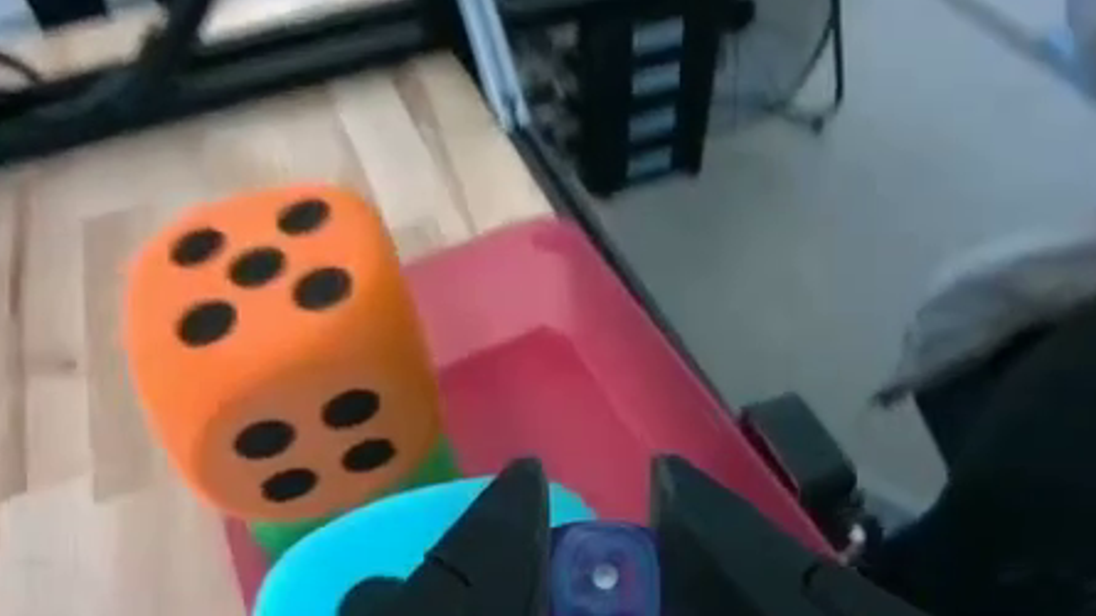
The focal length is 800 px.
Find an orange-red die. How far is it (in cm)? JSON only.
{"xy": [272, 338], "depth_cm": 21.1}
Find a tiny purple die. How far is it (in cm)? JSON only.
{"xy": [602, 550], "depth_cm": 9.4}
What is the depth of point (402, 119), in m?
0.547
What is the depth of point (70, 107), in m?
0.543
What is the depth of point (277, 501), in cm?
24.5
